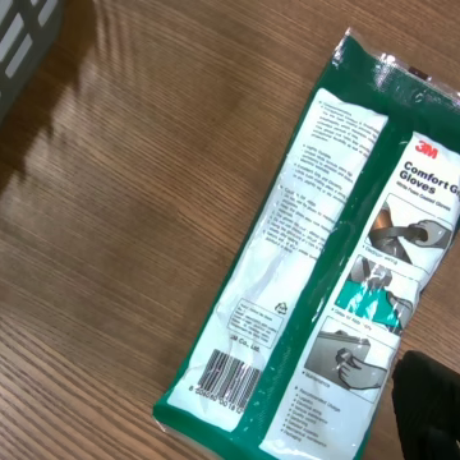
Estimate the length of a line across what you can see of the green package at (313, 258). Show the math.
Real span ≈ 12.2 cm
Edges: (252, 227), (414, 309)
Span in pixels = √((414 - 252)² + (309 - 227)²) = 182 px
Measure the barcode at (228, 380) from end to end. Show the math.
Real span ≈ 3.5 cm
Edges: (205, 370), (252, 392)
Span in pixels = √((252 - 205)² + (392 - 370)²) = 52 px
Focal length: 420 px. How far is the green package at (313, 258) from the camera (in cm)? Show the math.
Depth = focal length × real span / span in pixels = 420 × 12.2 / 182 = 28.2 cm
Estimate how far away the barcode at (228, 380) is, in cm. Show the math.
Depth = focal length × real span / span in pixels = 420 × 3.5 / 52 = 28.3 cm
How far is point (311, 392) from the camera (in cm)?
27.2
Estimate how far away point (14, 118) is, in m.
0.289
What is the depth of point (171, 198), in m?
0.290
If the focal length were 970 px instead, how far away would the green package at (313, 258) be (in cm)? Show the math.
Depth = focal length × real span / span in pixels = 970 × 12.2 / 182 = 65.0 cm
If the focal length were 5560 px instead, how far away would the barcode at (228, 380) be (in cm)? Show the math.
Depth = focal length × real span / span in pixels = 5560 × 3.5 / 52 = 374.2 cm
